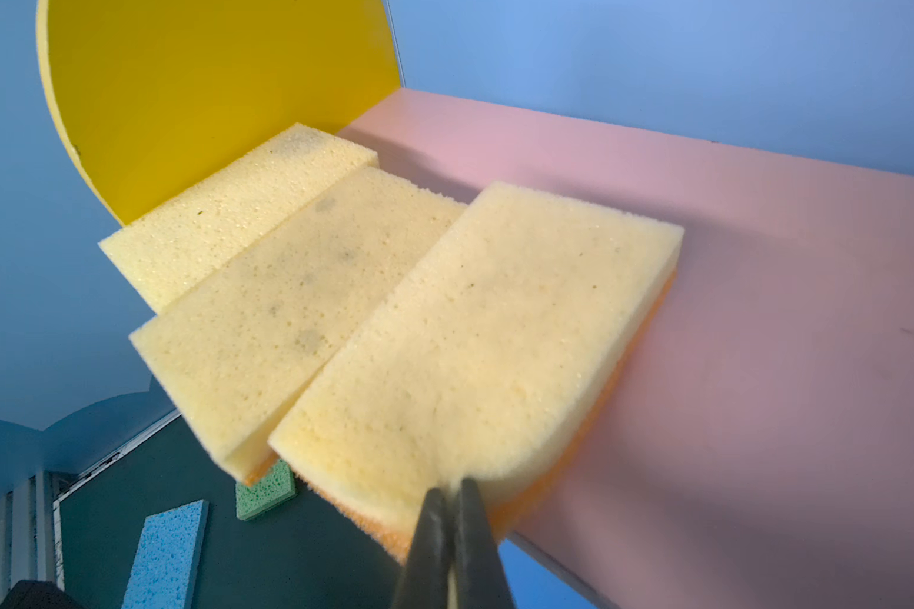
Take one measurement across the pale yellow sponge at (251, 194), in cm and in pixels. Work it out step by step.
True size ≈ 11.5 cm
Edges: (127, 279), (336, 136)
Size in pixels = √((336 − 127)² + (279 − 136)²) = 253 px
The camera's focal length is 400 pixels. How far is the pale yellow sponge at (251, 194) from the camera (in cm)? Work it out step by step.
Distance from the camera = focal length × true size ÷ size in pixels = 400 × 11.5 ÷ 253 = 18.2 cm
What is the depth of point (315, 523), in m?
0.498
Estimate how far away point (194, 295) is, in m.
0.152
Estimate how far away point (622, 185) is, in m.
0.189
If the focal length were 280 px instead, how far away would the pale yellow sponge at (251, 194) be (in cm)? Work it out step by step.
Distance from the camera = focal length × true size ÷ size in pixels = 280 × 11.5 ÷ 253 = 12.7 cm
